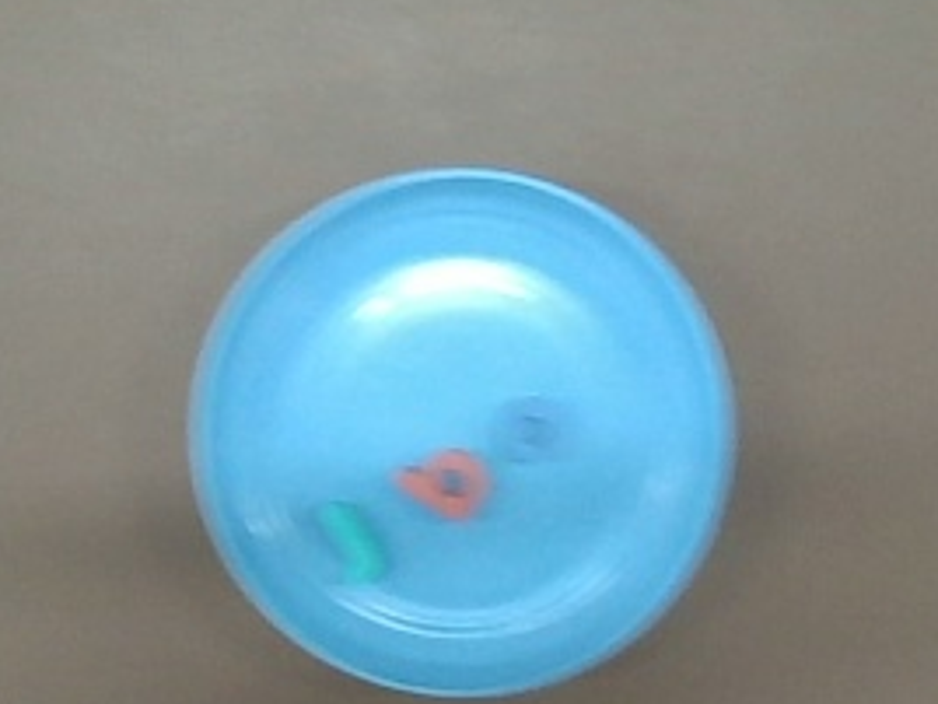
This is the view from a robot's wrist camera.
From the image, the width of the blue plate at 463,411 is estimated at 20 centimetres.
